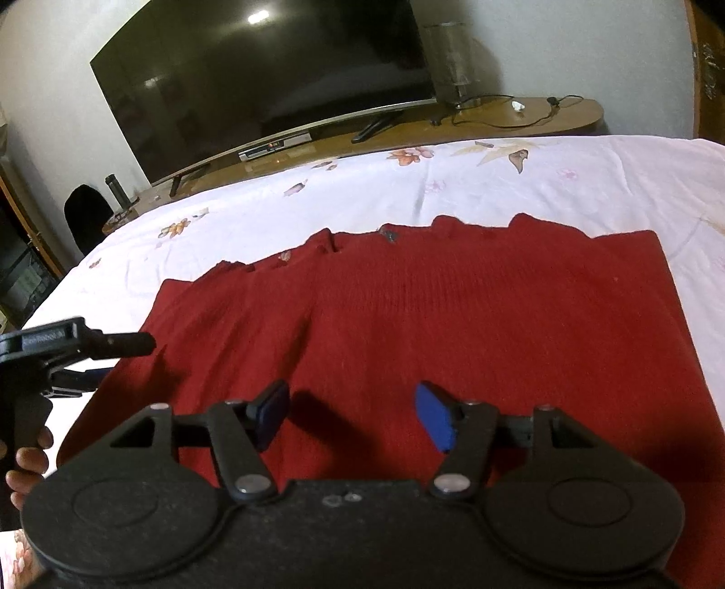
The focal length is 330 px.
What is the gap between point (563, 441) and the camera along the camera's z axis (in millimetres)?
72

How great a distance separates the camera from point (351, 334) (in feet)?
0.650

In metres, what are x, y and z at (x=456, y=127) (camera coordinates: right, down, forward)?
(0.253, -0.437, 0.713)

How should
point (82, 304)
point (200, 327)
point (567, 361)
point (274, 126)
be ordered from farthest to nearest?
point (274, 126), point (82, 304), point (200, 327), point (567, 361)

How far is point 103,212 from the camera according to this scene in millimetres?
1755

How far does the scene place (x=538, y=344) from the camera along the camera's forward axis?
0.512ft

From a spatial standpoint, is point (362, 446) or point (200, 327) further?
point (200, 327)

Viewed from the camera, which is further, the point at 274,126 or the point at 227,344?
the point at 274,126

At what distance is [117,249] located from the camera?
56.1cm

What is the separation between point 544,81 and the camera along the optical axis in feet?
2.505

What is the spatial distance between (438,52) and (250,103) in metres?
0.573

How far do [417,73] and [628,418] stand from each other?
2.864 feet

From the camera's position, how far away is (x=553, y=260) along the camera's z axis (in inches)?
7.31

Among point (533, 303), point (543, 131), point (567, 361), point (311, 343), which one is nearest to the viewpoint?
point (567, 361)

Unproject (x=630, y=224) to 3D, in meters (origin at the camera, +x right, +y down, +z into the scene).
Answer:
(0.248, -0.074, 0.219)

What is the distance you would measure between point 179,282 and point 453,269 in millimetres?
257

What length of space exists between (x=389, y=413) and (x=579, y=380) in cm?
9.6

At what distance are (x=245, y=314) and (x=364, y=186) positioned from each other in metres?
0.238

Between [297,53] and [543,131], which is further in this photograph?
[297,53]

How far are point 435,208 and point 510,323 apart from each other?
183mm

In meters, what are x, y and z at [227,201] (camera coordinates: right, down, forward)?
(-0.208, -0.176, 0.516)

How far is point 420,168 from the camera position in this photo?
391 millimetres

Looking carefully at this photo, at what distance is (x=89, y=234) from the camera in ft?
6.035
